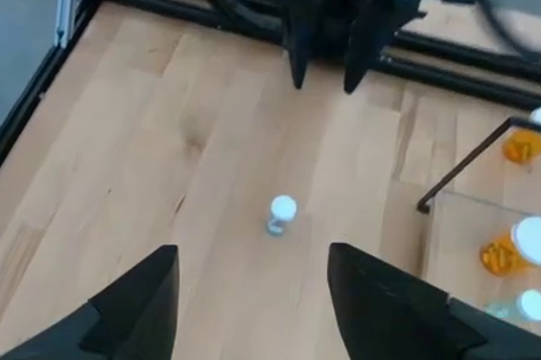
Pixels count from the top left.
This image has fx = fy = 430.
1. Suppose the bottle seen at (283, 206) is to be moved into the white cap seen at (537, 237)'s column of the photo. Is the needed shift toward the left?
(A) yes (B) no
B
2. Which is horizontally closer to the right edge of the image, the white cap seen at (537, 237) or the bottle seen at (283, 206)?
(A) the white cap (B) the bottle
A
